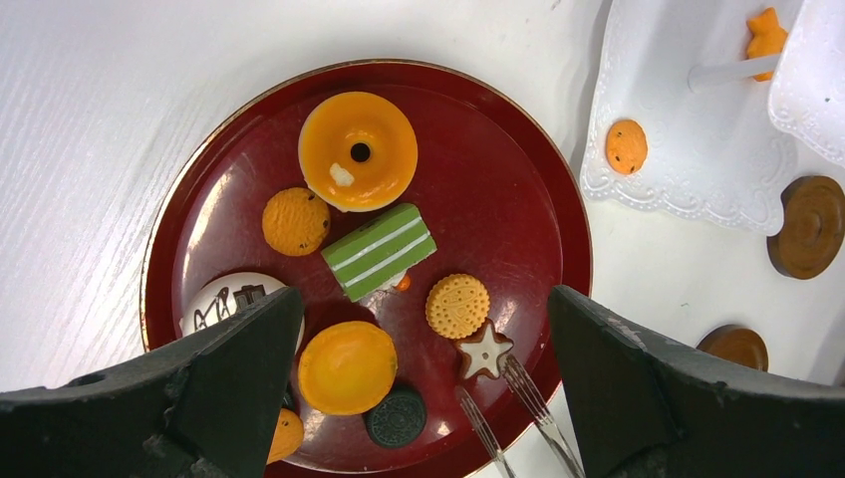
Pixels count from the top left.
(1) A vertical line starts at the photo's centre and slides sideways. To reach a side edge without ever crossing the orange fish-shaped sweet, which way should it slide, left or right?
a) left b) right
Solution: a) left
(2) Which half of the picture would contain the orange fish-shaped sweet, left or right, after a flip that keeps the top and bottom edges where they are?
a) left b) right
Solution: a) left
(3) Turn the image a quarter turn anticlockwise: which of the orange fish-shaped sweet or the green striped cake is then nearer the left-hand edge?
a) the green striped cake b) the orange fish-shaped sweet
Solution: b) the orange fish-shaped sweet
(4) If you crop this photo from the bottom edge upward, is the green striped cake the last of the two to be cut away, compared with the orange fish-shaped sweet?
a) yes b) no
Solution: b) no
